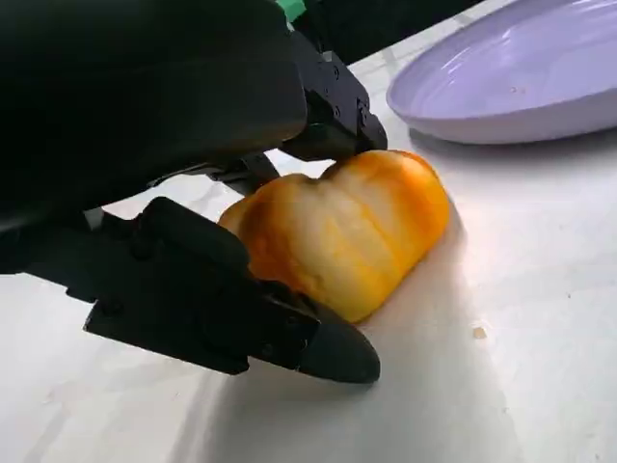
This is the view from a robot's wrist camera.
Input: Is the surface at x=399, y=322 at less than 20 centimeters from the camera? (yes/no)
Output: yes
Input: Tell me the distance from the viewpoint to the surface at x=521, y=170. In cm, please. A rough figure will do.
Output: 16 centimeters
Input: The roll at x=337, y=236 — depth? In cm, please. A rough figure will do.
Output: 12 centimeters
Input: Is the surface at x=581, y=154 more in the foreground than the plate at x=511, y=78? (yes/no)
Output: yes
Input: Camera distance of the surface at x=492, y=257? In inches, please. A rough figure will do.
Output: 5 inches
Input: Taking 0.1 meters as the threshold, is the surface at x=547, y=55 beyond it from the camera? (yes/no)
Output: yes
